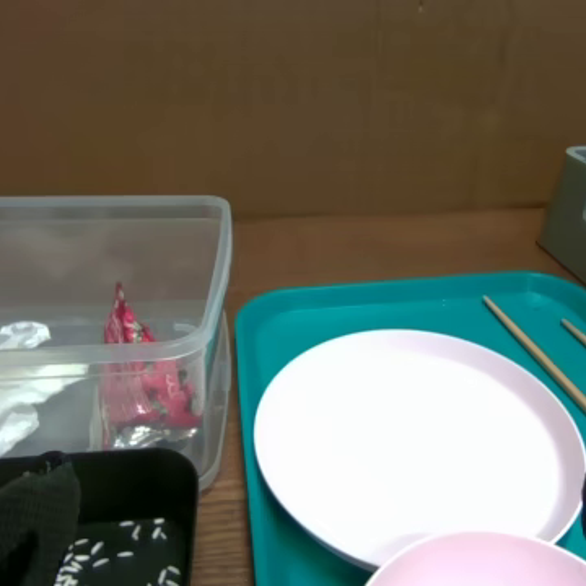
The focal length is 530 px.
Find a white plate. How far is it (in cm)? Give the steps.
Pixel: (420, 440)
Edges: (259, 465), (571, 420)
Apparent span = √((571 - 259)² + (465 - 420)²) = 315 px
Actual span ≈ 18.3 cm
Distance = focal length · actual span / apparent span = 530 · 18.3 / 315 = 30.8 cm
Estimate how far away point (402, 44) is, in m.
0.537
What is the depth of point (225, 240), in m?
0.323
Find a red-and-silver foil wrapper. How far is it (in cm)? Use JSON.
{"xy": [145, 389], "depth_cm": 23.7}
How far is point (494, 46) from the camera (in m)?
0.555
